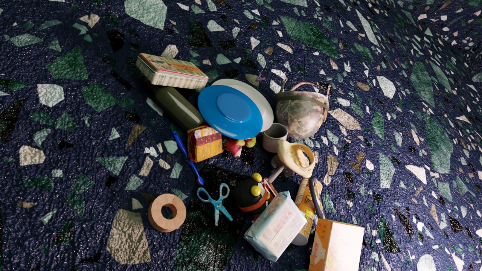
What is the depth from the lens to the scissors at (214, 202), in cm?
98.7
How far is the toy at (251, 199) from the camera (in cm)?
101.4
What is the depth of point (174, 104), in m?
0.993
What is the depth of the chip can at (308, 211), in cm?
111.0
